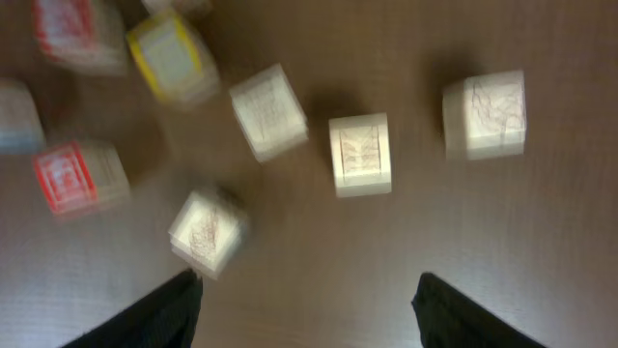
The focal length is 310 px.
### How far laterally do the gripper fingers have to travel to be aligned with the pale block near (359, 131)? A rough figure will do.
0.03 meters right

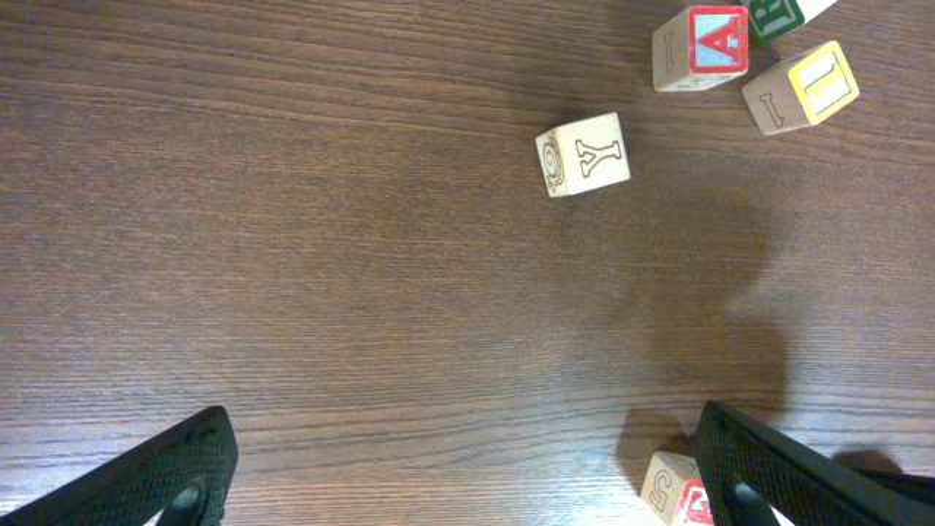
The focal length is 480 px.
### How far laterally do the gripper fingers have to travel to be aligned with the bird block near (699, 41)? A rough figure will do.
0.10 meters right

